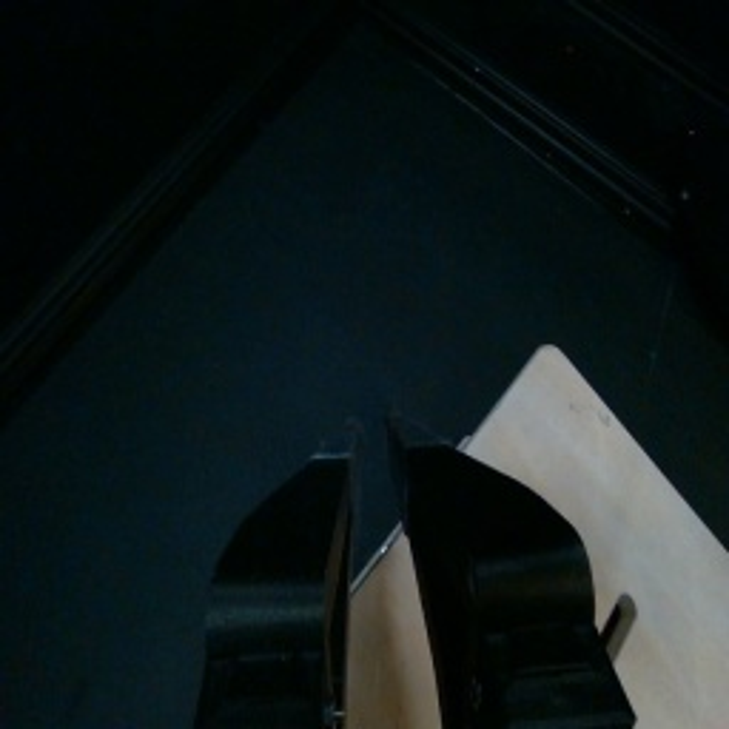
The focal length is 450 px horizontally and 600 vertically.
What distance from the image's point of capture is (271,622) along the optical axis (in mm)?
69

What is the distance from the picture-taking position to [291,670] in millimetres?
69

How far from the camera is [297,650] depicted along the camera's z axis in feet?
0.23

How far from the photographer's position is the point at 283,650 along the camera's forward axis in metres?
0.07
